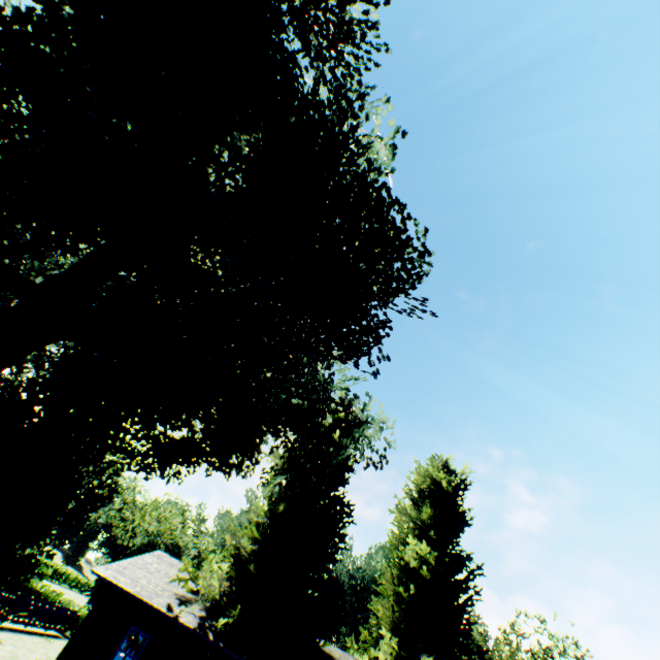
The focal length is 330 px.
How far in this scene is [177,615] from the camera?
47.9 ft

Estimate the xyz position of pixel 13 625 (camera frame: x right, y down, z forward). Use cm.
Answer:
(-2206, 2062, 2303)

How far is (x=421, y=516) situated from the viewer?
30.4 meters

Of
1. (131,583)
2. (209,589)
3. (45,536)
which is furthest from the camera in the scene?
(209,589)

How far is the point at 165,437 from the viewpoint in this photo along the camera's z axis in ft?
64.4

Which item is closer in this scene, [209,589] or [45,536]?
[45,536]

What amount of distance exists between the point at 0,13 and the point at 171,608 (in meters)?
25.8

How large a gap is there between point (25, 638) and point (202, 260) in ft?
90.1

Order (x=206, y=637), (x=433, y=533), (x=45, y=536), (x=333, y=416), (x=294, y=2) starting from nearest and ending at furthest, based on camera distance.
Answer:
(x=45, y=536), (x=294, y=2), (x=206, y=637), (x=333, y=416), (x=433, y=533)

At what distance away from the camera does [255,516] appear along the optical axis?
66.6 ft

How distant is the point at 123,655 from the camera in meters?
19.6

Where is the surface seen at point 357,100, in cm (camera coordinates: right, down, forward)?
(145, -1214, 1745)

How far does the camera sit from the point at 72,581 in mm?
68375

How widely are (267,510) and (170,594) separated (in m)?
5.80

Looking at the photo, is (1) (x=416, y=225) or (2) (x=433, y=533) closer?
(1) (x=416, y=225)

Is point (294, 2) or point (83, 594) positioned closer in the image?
point (294, 2)

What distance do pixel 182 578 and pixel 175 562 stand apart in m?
3.70

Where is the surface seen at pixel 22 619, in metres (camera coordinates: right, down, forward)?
(-22.04, 20.71, 23.62)

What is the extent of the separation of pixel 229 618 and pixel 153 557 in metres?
7.01

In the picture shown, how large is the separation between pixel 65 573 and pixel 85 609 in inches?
2029

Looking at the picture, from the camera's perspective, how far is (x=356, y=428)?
19.2 m

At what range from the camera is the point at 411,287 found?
1460cm

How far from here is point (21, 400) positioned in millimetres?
6527
